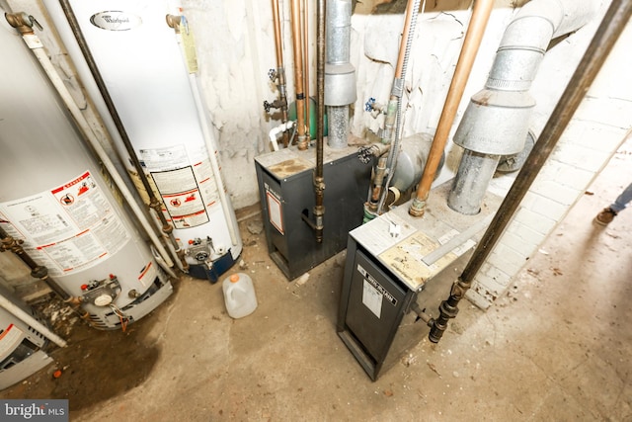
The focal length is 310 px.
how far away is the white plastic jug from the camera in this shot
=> About 1.73 m.
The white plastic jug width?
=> About 0.17 m.
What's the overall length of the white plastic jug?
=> About 0.24 m.
